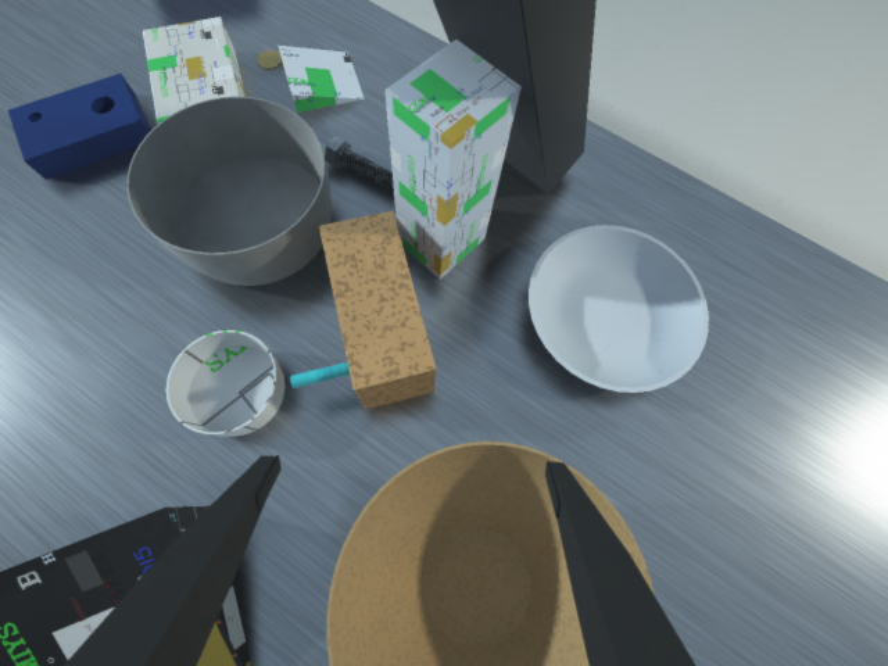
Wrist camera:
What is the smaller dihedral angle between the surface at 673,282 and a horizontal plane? 43 deg.
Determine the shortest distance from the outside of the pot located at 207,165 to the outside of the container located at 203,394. 3.7 centimeters.
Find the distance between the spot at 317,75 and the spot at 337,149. 8.2 centimeters.
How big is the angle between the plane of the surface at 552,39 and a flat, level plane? 90 deg.
